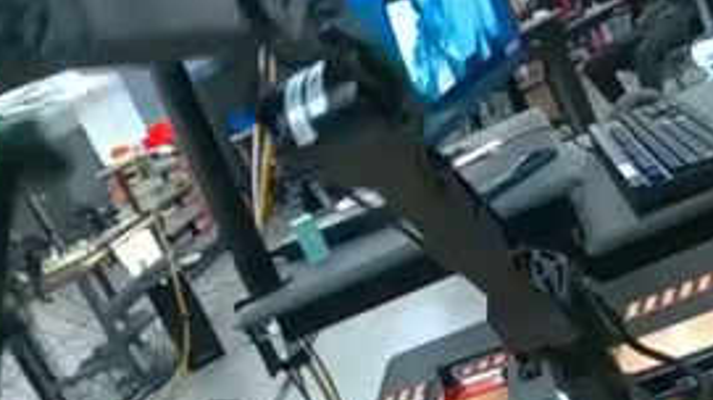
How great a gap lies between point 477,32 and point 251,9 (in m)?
0.845

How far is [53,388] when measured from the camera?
14.235ft

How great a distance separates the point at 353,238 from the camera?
3.728 ft

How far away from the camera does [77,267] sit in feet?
14.391

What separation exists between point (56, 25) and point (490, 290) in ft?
1.278

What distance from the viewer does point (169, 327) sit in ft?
14.624

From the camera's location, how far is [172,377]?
4505mm

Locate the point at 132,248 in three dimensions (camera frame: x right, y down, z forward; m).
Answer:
(-1.180, 0.264, 4.508)

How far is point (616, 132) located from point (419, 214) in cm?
78.0

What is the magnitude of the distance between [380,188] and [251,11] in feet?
0.487

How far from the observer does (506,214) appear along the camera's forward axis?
101.0cm

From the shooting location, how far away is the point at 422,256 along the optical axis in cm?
100.7

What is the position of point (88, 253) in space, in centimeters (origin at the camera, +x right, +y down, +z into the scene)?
(-139.3, 28.6, 442.9)

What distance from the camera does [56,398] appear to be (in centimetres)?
433.3

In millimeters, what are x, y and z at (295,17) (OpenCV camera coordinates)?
(-32, -94, 456)

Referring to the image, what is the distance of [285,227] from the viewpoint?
1.144 m
